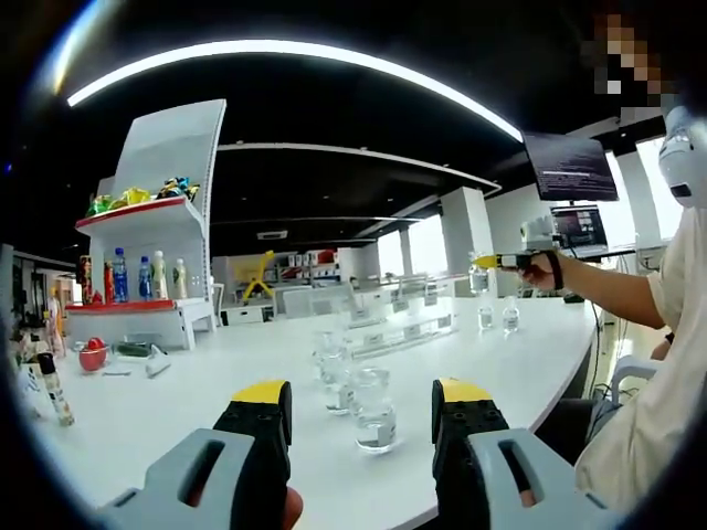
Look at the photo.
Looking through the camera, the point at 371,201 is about 505.8 cm away.
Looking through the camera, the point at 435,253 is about 561.1 cm away.
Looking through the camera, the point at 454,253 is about 471.6 cm away.
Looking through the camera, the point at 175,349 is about 56.3 cm away.
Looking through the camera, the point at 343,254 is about 601.2 cm away.
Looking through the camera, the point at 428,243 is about 579.2 cm away.
